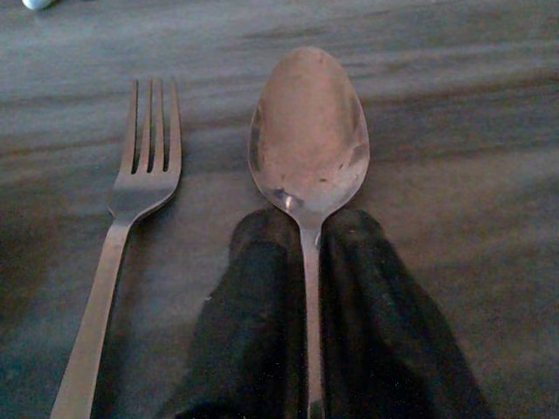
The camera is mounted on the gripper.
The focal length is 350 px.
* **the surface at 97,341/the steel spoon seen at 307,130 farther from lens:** steel spoon seen at 307,130
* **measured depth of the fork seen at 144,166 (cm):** 12.9
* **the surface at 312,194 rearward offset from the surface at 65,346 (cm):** 2.3
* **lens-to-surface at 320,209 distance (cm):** 11.1
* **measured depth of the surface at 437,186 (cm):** 12.0
